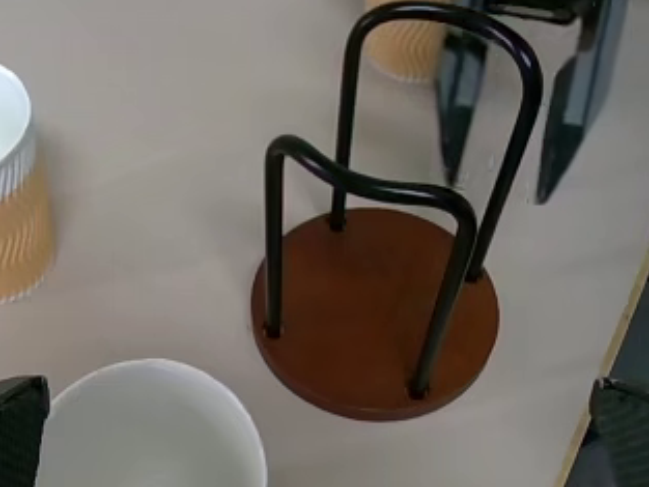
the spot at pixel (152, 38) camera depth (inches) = 18.5
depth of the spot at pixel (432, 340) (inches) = 11.5
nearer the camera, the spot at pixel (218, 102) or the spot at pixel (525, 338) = spot at pixel (525, 338)
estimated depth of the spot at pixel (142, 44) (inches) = 18.3
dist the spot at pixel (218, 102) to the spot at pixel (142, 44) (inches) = 2.6
